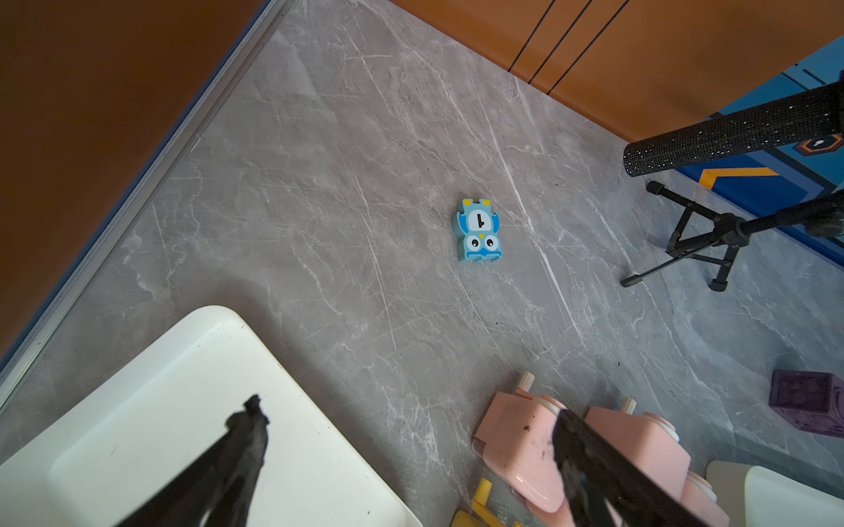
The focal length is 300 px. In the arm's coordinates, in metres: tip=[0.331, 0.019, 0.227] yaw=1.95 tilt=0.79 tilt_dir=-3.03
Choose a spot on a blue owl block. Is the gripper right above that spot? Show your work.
Blue owl block: at (476, 224)
Spot straight below the gripper: (359, 376)
Gap right in the picture ≈ 0.126 m
Gap up in the picture ≈ 0.156 m
Picture right, in the arm's axes = (cos(yaw), sin(yaw)) = (cos(1.95), sin(1.95)) = (-0.370, 0.929)
Picture up, in the arm's axes = (-sin(yaw), cos(yaw)) = (-0.929, -0.370)
Move = gap right × picture right + gap up × picture up = 0.126 × (-0.370, 0.929) + 0.156 × (-0.929, -0.370) = (-0.192, 0.059) m
Target = tip + move = (0.331, 0.019) + (-0.192, 0.059) = (0.139, 0.078) m
Length of the move = √((-0.192)² + 0.059²) = 0.201 m
Lined up (within 0.02 m)? 0.201 ≥ 0.02, so no
